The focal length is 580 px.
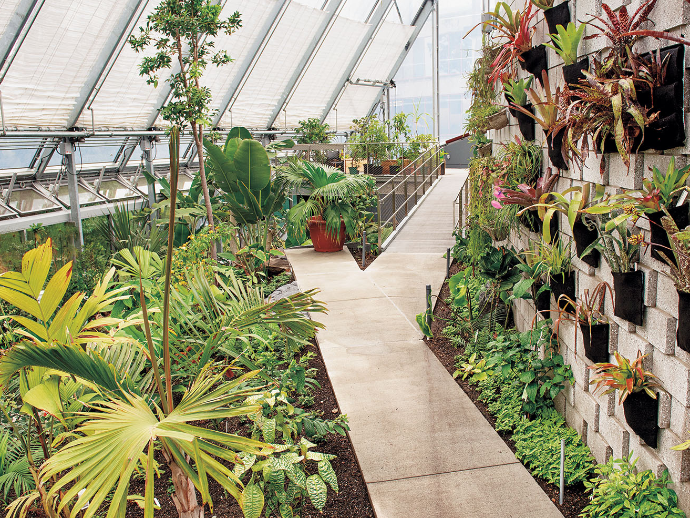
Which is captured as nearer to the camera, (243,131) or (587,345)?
(587,345)

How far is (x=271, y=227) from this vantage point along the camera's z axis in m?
8.16

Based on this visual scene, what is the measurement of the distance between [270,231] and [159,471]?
5857 millimetres

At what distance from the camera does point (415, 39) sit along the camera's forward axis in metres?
17.7

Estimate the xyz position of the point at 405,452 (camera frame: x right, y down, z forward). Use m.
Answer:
(0.34, 1.06, 3.15)

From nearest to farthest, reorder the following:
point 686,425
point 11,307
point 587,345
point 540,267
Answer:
point 686,425
point 587,345
point 540,267
point 11,307

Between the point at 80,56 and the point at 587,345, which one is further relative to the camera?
the point at 80,56

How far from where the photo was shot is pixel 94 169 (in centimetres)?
1096

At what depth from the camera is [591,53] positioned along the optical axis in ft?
8.56

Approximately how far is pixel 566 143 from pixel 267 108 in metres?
12.6

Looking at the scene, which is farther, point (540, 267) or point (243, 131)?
point (243, 131)

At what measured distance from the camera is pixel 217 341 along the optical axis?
2552mm

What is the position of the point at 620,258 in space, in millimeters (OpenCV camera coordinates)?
(1150, -2, 2374)

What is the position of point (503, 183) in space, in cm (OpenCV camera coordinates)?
(100, -47, 361)

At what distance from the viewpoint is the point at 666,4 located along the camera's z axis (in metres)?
2.03

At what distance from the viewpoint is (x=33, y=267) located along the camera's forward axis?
2.16 metres

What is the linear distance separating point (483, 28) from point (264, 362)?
2.72 metres

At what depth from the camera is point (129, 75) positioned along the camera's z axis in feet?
29.5

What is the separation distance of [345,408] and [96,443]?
2.30 m

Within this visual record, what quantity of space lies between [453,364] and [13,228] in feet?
24.0

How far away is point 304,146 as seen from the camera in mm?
10596

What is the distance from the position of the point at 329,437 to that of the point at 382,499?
73 cm

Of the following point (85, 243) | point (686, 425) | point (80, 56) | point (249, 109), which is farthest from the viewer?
point (249, 109)
